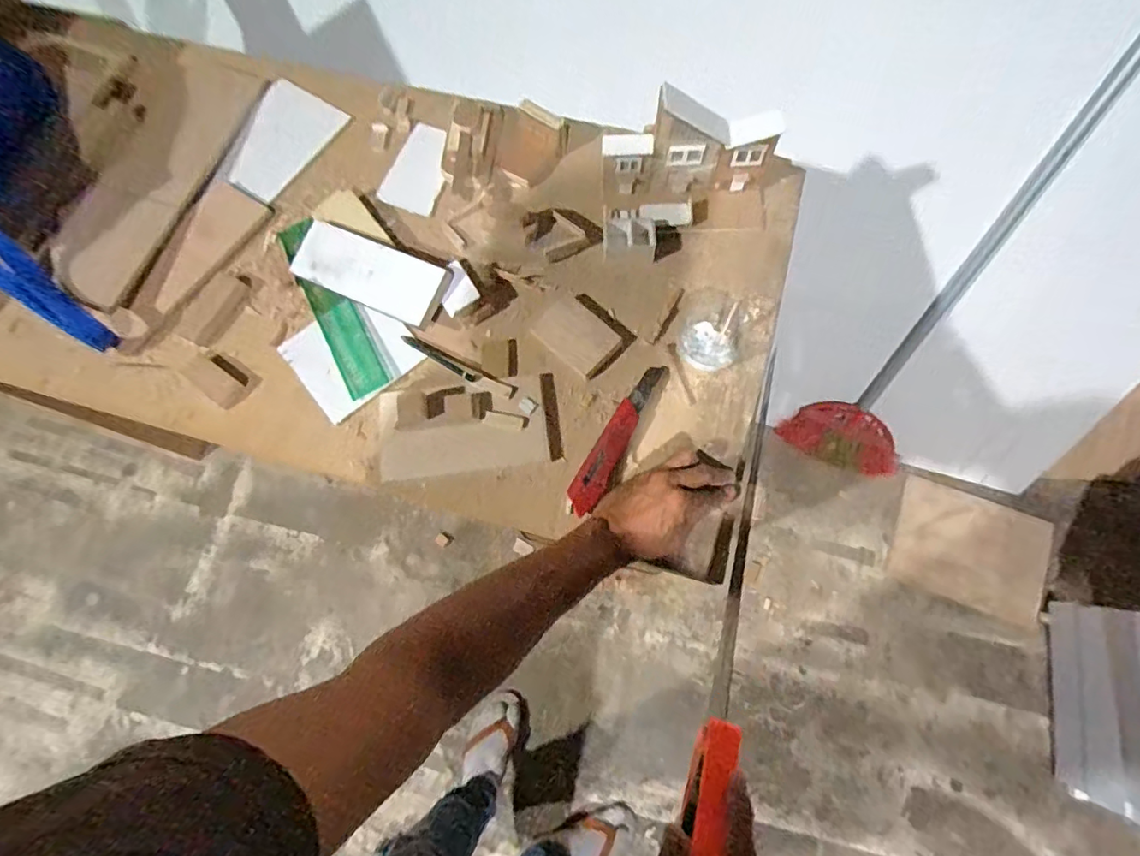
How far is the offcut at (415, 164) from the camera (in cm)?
66.9
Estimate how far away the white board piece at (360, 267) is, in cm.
58.7
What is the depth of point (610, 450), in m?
0.56
